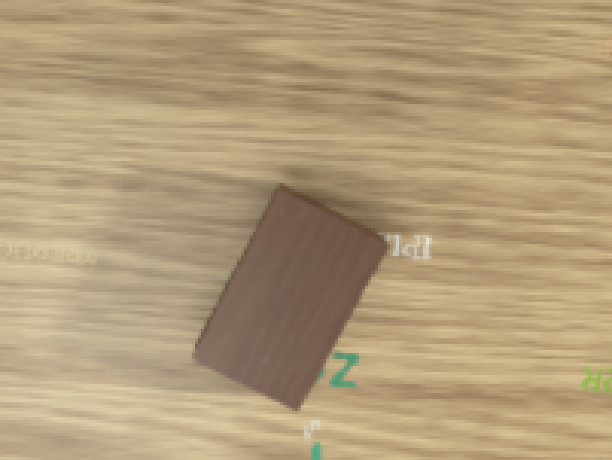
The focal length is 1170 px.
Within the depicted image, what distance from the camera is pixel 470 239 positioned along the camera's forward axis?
437 mm

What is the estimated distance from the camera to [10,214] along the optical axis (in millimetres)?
431

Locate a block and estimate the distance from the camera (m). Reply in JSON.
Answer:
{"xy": [290, 297], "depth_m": 0.415}

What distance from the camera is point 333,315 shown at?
41.7 cm

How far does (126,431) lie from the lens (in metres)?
0.444
